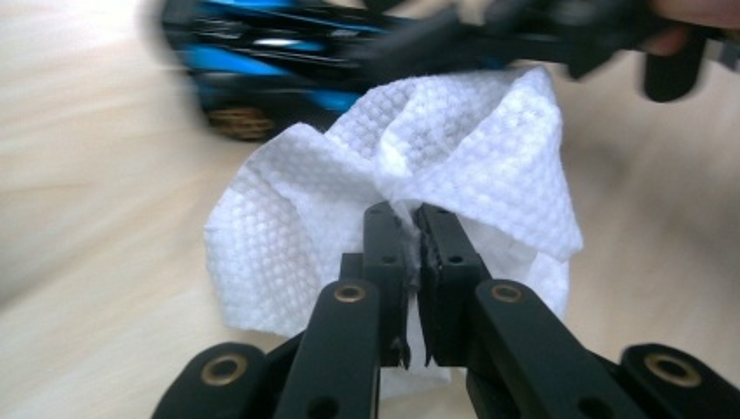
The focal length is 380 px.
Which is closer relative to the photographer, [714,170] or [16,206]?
[16,206]

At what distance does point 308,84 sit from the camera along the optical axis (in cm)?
13.3

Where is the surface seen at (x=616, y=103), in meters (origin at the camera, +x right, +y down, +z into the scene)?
(0.151, -0.065, 0.230)

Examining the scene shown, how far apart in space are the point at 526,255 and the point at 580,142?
0.140 metres

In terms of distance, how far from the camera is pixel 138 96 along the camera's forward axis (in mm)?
143

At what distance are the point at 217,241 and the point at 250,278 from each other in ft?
0.040

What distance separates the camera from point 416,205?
0.093 meters

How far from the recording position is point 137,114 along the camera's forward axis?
0.139m

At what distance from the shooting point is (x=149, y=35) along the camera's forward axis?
0.159 metres

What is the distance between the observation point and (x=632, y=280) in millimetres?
165

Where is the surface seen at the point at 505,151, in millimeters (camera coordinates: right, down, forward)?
(34, -15, 94)

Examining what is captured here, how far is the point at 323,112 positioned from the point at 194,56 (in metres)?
0.046

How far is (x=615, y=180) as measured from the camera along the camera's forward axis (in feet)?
0.636

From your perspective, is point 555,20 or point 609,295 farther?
point 609,295

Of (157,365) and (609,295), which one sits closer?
(157,365)

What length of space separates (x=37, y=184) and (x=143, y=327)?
59 millimetres

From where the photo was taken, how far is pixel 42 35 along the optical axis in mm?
144
